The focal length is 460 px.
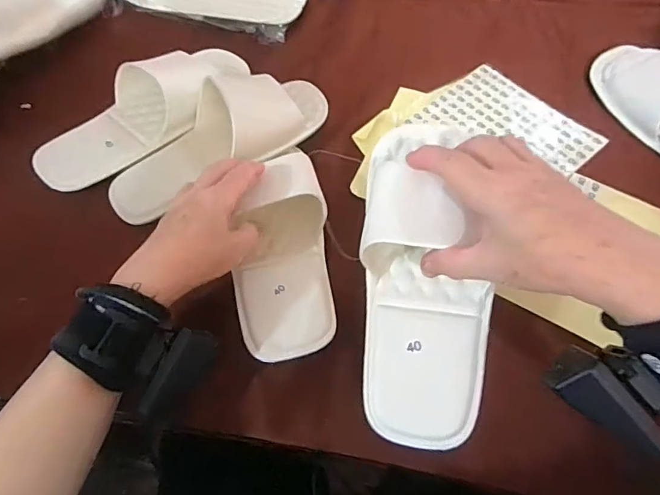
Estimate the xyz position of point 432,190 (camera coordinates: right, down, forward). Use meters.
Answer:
(0.072, -0.040, 0.328)

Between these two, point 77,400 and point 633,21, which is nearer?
point 77,400

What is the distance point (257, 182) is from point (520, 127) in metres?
0.300

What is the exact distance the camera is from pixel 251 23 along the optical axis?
596 mm

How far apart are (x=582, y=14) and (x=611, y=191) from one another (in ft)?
0.967

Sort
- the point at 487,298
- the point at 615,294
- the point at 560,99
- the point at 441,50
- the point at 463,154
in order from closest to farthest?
1. the point at 615,294
2. the point at 463,154
3. the point at 487,298
4. the point at 560,99
5. the point at 441,50

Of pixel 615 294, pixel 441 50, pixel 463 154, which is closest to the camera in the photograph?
pixel 615 294

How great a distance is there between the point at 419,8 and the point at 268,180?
388mm

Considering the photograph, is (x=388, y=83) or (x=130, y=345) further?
(x=388, y=83)

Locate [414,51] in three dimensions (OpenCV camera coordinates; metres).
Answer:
(0.109, -0.255, 0.604)

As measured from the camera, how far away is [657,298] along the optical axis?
0.761 feet

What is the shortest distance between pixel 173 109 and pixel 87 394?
0.984 ft

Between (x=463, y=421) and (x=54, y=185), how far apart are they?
43.6 centimetres

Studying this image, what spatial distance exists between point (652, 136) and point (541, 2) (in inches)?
10.55

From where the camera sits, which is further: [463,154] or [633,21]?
[633,21]

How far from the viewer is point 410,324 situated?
0.339 m

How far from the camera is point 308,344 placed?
0.373 m

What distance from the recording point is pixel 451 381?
330 millimetres

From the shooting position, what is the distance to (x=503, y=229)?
270 millimetres

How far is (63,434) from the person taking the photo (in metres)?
0.297

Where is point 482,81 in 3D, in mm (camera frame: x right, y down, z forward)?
(180, -196, 548)

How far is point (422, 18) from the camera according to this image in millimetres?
628

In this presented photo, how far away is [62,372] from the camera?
0.299 metres
